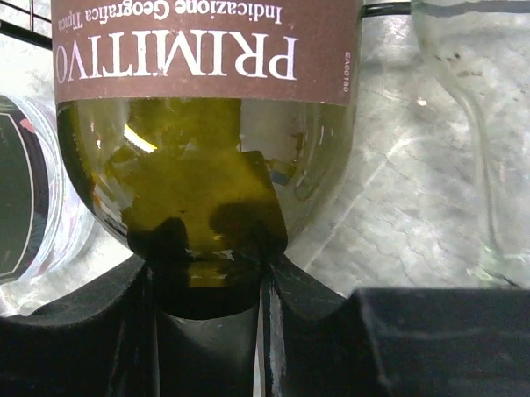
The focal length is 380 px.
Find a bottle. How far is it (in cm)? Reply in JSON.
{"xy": [204, 71], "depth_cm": 7.6}
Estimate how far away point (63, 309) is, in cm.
7.5
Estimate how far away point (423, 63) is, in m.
0.128
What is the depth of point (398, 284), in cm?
13.5
